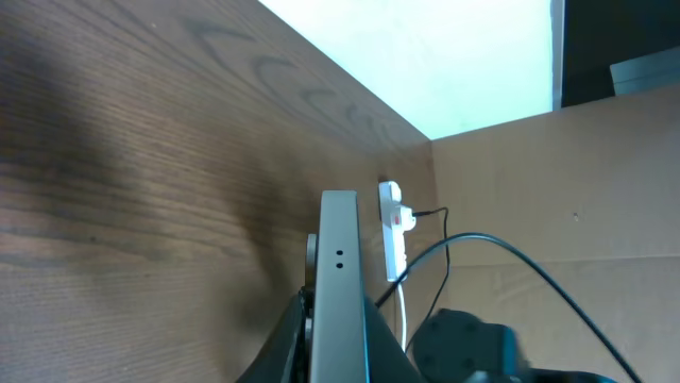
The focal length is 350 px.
Q1. Which object, the surface at x=137, y=125 or the surface at x=234, y=139, has more distance to the camera?
a) the surface at x=137, y=125
b) the surface at x=234, y=139
A1. b)

Q2. Where along the depth axis is the surface at x=413, y=169, counting from the camera?
a) 71.2 in
b) 37.9 in
A2. b)

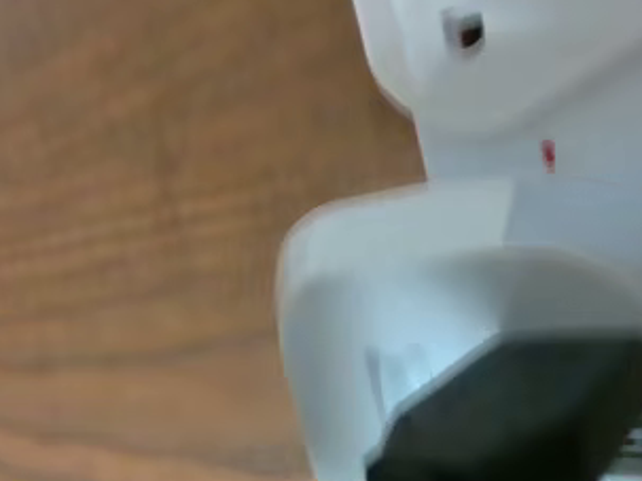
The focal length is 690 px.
Q3. Which object, the surface at x=276, y=240 or the surface at x=393, y=475, has more distance to the camera?
a) the surface at x=276, y=240
b) the surface at x=393, y=475
A3. a)

Q4. Where along the depth axis is the surface at x=342, y=232, counting from the camera?
a) 1.2 in
b) 2.0 in
c) 3.4 in
d) 5.8 in
A4. c)

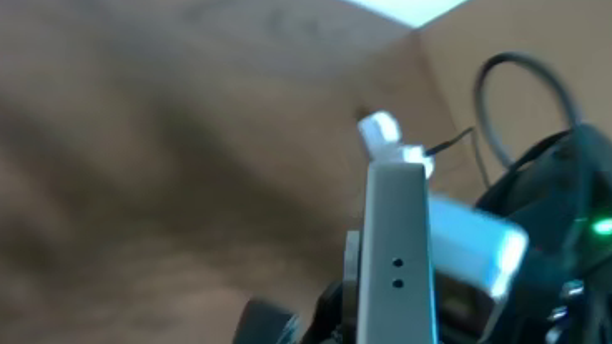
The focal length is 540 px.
Q5. Which object, the surface at x=278, y=150 or the surface at x=429, y=266, has more distance to the camera?
a) the surface at x=278, y=150
b) the surface at x=429, y=266
A5. a)

Q6. Where along the depth axis is the surface at x=123, y=339, counting from the camera?
a) 13.5 in
b) 4.8 in
c) 2.9 in
d) 8.0 in
A6. a)

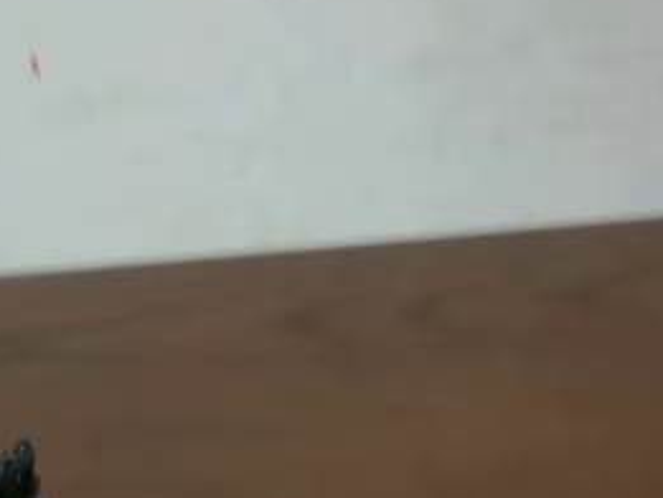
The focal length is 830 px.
Q7. Which object, the surface at x=148, y=478 or the surface at x=176, y=54, has more distance to the camera?
a) the surface at x=176, y=54
b) the surface at x=148, y=478
A7. a)

Q8. Where along the depth axis is the surface at x=1, y=489, counting from the camera?
a) 7.4 in
b) 3.5 in
A8. b)

